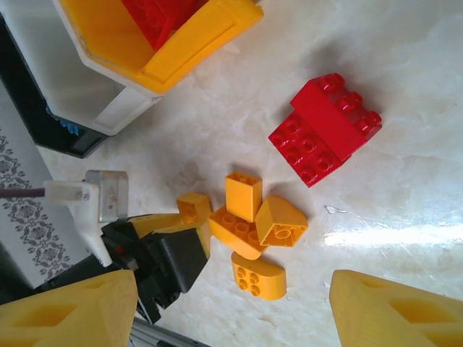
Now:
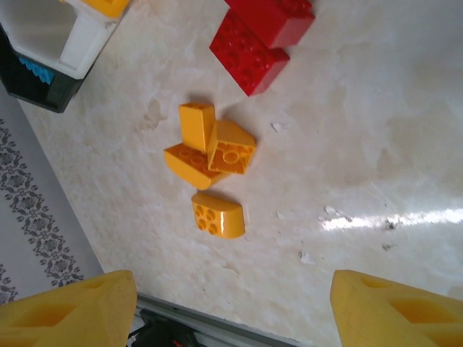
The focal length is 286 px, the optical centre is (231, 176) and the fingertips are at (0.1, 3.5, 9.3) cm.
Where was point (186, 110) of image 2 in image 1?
[233, 183]
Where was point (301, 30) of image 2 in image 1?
[368, 137]
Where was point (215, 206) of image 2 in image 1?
[259, 269]
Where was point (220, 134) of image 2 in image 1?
[275, 216]
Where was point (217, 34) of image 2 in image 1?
[278, 128]
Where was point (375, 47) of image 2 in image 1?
[444, 162]
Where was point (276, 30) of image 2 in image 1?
[351, 147]
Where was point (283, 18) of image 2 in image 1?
[359, 138]
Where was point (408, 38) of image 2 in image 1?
out of view
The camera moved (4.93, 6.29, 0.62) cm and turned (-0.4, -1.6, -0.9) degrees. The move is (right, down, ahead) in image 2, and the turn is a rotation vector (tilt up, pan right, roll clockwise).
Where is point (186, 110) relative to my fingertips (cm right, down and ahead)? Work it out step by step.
Same point in image 1: (233, 183)
Lens distortion: small
Corrected for the turn = (233, 183) rotated by (0.4, 1.6, 0.9) degrees = (241, 181)
Disparity in y = 181 - 110 = 71 px
Pixels from centre = 181 - 176 = 5 px
Depth = (focal length * move down - pixels from centre * move ahead) / disparity = (286 * 6.29 - 5 * 0.62) / 71 = (1798.94 - 3.1) / 71 = 1795.84 / 71 = 25.3 cm
Right of the camera = (x - centre x) * depth / focal length = (186 - 231) * 25.3 / 286 = -4.0 cm
Down from the camera = (y - centre y) * depth / focal length = (110 - 176) * 25.3 / 286 = -5.8 cm
From the fingertips = (right, down, depth) - fingertips = (-4.0, -5.8, 25.3) - (0.1, 3.5, 9.3) = (-4.1, -9.3, 16.0) cm
Would closing now pinch that exact spot? no
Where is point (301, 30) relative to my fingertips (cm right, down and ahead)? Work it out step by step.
Same point in image 1: (368, 137)
Lens distortion: small
Corrected for the turn = (368, 137) rotated by (0.4, 1.6, 0.9) degrees = (379, 137)
Disparity in y = 137 - 30 = 107 px
Pixels from centre = 137 - 176 = -39 px
Depth = (focal length * move down - pixels from centre * move ahead) / disparity = (286 * 6.29 - (-39) * 0.62) / 107 = (1798.94 - (-24.18)) / 107 = 1823.12 / 107 = 17.0 cm
Right of the camera = (x - centre x) * depth / focal length = (301 - 231) * 17.0 / 286 = 4.2 cm
Down from the camera = (y - centre y) * depth / focal length = (30 - 176) * 17.0 / 286 = -8.7 cm
From the fingertips = (right, down, depth) - fingertips = (4.2, -8.7, 17.0) - (0.1, 3.5, 9.3) = (4.1, -12.2, 7.7) cm
Would closing now pinch that exact spot? no
